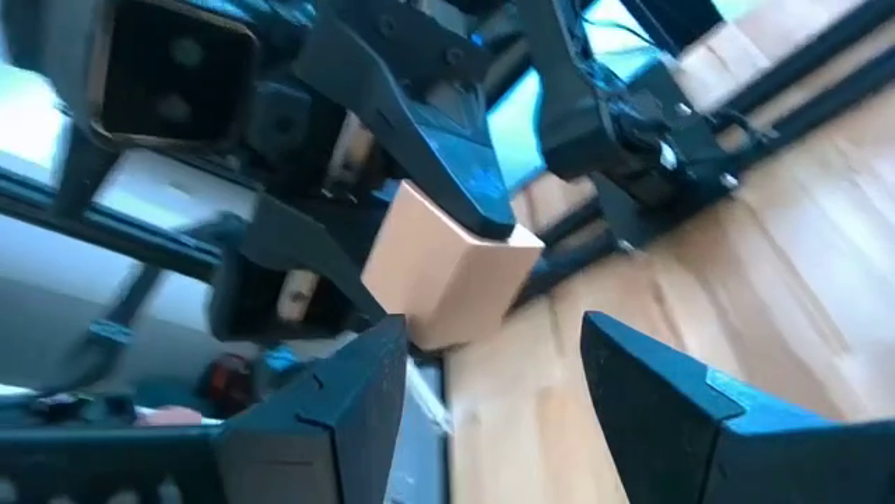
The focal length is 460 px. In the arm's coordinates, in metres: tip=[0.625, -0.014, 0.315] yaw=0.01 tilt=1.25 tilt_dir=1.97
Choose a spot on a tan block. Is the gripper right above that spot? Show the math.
Tan block: at (448, 287)
Going straight down, the gripper lands at: (498, 330)
Error right in the image ~ 0.000 m
Error up in the image ~ 0.005 m
Image right, in the arm's axes = (cos(yaw), sin(yaw)) = (cos(0.01), sin(0.01)) = (1.000, 0.010)
Image up, in the arm's axes = (-sin(yaw), cos(yaw)) = (-0.010, 1.000)
Move = error right * image right + error up * image up = 0.000 * (1.000, 0.010) + 0.005 * (-0.010, 1.000) = (0.000, 0.005) m
Target = tip + move = (0.625, -0.014) + (0.000, 0.005) = (0.625, -0.009) m
Distance to move = sqrt(0.000**2 + 0.005**2) = 0.005 m
Lined up (within 0.02 m)? 0.005 < 0.02, so yes
